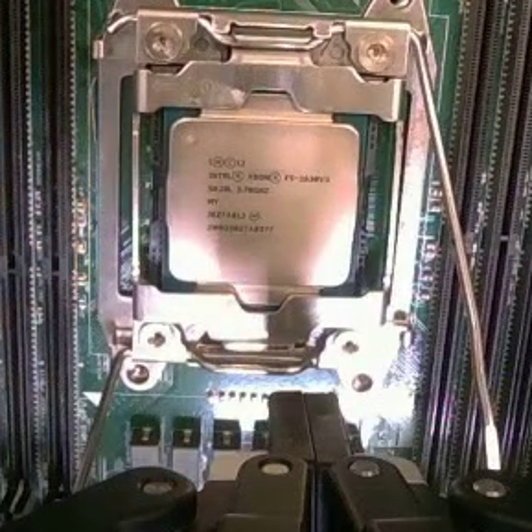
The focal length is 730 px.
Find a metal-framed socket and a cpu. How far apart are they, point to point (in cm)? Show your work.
Metal-framed socket: pixel (260, 52), depth ≈ 15.9 cm
Cpu: pixel (262, 201), depth ≈ 16.5 cm
Difference across the image ≈ 3.3 cm
Depth difference = 16.5 - 15.9 = 0.6 cm
Total distance = √(difference across the image² + depth difference²) = √(3.3² + 0.6²) = 3.4 cm
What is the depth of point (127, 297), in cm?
17.5
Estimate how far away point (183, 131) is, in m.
0.161
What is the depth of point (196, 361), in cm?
17.7
